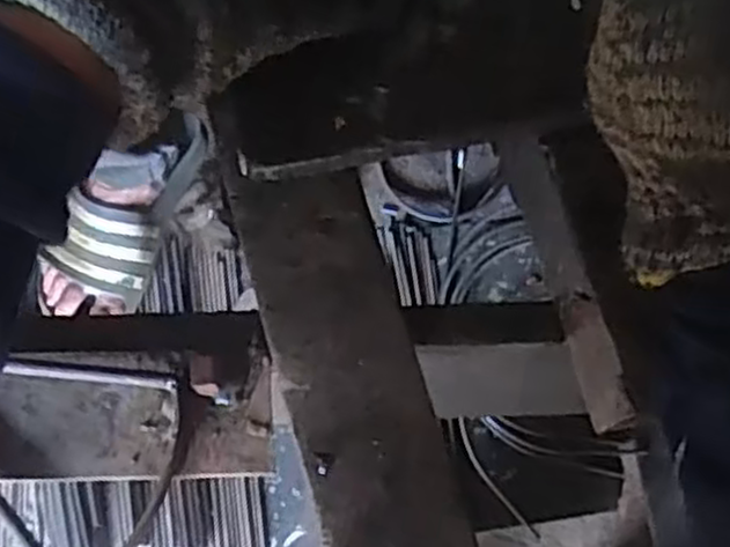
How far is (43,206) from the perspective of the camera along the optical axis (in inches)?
10.37

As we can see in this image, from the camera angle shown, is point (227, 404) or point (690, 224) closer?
point (690, 224)

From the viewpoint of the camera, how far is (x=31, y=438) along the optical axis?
0.332m

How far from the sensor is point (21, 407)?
13.16 inches

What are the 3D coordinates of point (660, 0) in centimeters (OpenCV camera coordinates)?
(7.4, -6.9, 22.1)

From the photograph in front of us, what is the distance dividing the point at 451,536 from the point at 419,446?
30 mm

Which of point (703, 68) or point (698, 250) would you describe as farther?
point (698, 250)

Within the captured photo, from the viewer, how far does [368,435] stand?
29.7cm

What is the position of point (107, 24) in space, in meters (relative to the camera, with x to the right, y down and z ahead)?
(-0.073, -0.070, 0.244)

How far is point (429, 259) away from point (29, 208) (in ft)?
2.374

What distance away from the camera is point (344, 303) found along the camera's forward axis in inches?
12.35

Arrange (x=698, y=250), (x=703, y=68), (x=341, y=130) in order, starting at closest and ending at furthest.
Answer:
(x=703, y=68) < (x=698, y=250) < (x=341, y=130)

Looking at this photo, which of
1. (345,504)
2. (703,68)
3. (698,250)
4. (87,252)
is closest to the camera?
(703,68)

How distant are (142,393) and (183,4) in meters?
0.154

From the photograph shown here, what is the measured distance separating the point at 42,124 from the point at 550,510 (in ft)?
2.467

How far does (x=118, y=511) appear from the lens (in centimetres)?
82.3

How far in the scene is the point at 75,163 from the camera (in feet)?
0.879

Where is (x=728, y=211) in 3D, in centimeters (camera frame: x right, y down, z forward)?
(10.4, -1.8, 25.5)

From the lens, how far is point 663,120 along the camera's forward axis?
0.775 ft

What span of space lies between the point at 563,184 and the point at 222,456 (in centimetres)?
16.4

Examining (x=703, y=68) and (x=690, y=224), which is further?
(x=690, y=224)

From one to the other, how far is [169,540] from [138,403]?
0.542 m

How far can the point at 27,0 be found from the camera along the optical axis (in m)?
0.242
